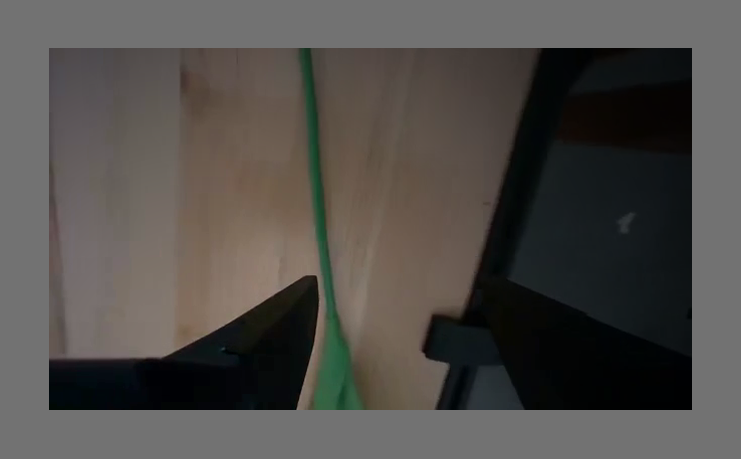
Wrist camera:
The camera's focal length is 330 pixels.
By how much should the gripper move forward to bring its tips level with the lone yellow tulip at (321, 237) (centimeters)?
4.8 cm
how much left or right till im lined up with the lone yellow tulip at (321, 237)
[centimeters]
Left by 3.5 cm
